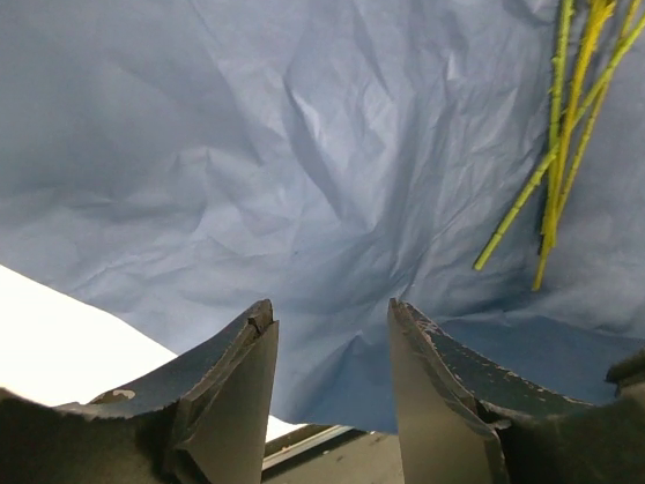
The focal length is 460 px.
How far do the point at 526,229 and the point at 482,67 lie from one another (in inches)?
4.96

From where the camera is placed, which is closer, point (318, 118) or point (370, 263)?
point (318, 118)

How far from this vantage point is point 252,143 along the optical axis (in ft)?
0.650

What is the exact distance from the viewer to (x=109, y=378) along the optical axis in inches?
10.37

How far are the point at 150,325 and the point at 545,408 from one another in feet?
0.603

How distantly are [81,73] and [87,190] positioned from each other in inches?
1.56

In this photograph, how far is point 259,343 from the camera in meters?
0.117

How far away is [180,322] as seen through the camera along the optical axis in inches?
8.66

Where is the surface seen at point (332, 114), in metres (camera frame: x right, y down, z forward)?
(0.005, -0.061, 0.220)

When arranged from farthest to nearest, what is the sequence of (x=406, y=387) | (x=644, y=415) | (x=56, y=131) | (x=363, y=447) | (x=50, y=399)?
1. (x=363, y=447)
2. (x=50, y=399)
3. (x=56, y=131)
4. (x=406, y=387)
5. (x=644, y=415)

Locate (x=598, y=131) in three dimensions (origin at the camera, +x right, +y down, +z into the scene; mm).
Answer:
(196, -79, 316)

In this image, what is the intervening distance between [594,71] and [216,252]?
0.883 ft

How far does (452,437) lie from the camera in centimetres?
7.1

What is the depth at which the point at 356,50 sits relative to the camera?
0.224m

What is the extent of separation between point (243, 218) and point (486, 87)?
17.0 centimetres

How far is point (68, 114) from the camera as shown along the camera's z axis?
0.156m

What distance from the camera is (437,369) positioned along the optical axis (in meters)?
0.087

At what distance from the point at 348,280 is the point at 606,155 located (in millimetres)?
218

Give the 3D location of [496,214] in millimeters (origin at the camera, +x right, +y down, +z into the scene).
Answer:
(122, -19, 315)

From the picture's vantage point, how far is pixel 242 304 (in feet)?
0.785

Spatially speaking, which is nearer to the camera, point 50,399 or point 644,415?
point 644,415

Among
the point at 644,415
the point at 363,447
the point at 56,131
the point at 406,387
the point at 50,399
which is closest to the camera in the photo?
the point at 644,415

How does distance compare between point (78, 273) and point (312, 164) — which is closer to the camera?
point (78, 273)
